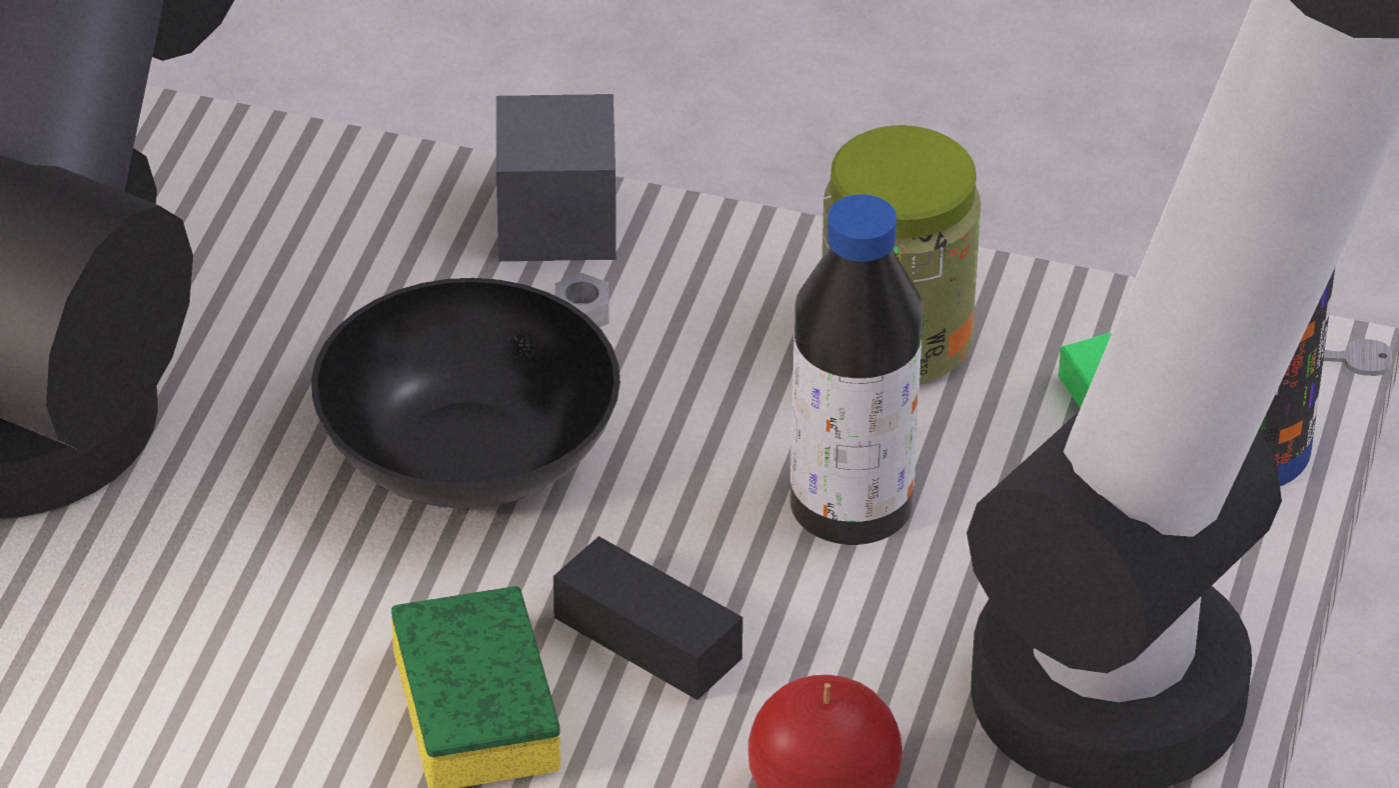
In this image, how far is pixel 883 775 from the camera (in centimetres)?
205.3

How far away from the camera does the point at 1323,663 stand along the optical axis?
3.237m

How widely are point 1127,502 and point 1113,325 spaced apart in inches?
12.94

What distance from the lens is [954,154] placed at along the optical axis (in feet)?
7.360

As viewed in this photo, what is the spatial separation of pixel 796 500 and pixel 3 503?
363 mm

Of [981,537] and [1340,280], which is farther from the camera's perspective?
[1340,280]

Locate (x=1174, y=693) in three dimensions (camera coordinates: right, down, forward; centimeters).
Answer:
(20.6, 13.0, 209.3)

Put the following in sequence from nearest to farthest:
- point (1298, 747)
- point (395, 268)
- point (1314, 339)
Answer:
point (1314, 339), point (395, 268), point (1298, 747)

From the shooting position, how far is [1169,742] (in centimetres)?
207.6

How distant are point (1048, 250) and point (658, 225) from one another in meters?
1.205

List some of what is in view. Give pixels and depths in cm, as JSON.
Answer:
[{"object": "nut", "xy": [587, 293], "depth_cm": 232.4}, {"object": "cube", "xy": [556, 177], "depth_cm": 231.5}]

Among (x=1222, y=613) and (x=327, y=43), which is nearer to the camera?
(x=1222, y=613)

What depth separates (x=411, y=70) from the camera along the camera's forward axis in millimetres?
3692

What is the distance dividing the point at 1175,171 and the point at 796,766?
5.351 ft

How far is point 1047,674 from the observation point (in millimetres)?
2101

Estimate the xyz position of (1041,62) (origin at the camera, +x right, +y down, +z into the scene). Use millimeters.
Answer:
(263, -255, 3704)

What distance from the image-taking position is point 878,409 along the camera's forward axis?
2153 mm

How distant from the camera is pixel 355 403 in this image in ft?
7.379
